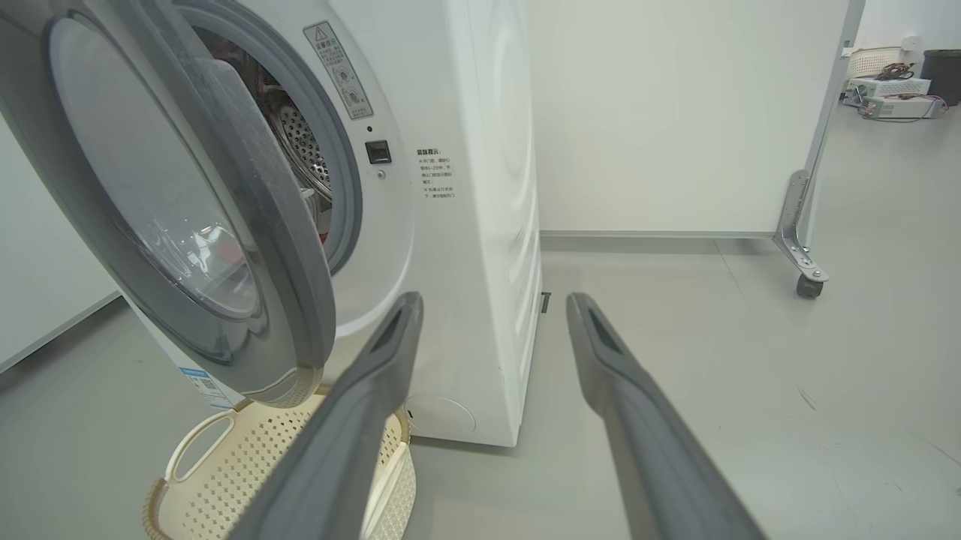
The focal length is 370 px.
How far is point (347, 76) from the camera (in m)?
0.31
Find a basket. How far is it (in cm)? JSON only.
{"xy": [195, 505], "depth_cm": 44.3}
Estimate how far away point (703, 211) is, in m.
0.86
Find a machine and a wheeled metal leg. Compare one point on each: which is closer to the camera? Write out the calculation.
Machine: at (242, 133), depth: about 19.1 cm
Wheeled metal leg: at (812, 278), depth: about 72.7 cm
Comparison: 19.1 < 72.7
Answer: machine
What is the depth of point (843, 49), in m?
0.63
